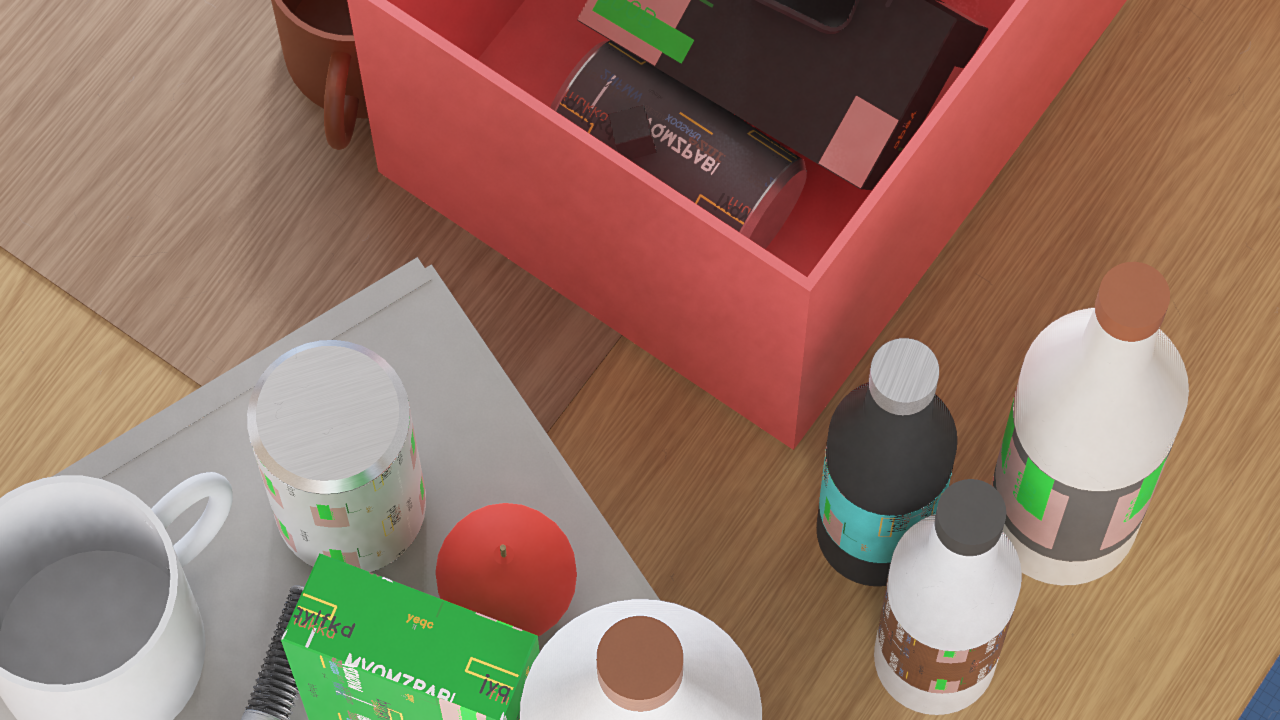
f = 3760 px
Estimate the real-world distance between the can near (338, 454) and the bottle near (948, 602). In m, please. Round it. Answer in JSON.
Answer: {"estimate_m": 0.3}
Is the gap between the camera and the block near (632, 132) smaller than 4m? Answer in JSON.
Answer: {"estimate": true}
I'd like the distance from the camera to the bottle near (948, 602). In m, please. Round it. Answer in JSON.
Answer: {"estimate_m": 1.7}
